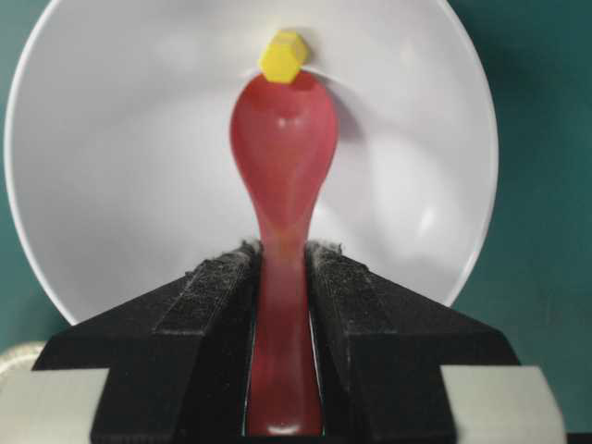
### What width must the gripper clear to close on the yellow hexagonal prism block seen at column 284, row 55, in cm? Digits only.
1.4

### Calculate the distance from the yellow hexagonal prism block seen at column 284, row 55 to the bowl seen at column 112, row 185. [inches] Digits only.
3.2

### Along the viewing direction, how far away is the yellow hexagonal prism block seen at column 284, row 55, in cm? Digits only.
20.5

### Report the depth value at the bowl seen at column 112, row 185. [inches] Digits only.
8.9

